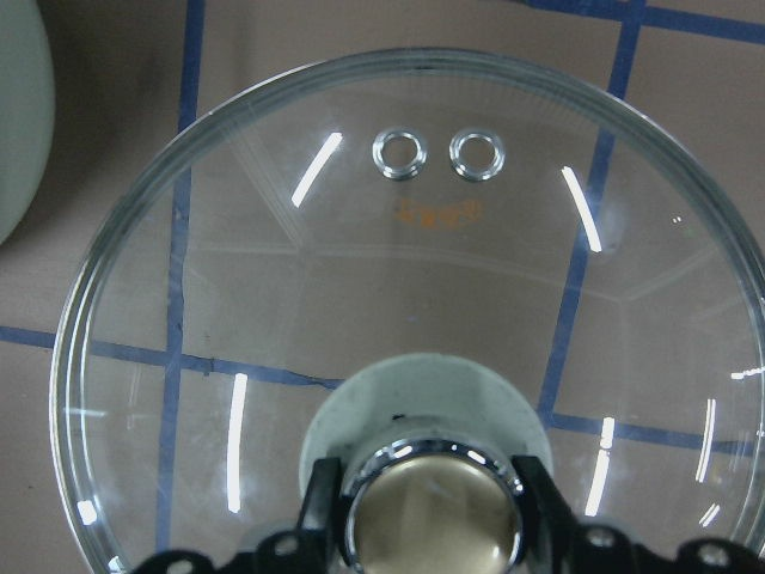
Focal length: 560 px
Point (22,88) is 3.9 cm above the work surface.
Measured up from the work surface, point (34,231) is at 0.0 cm.
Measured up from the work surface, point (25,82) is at 3.9 cm.
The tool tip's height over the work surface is 18.4 cm.
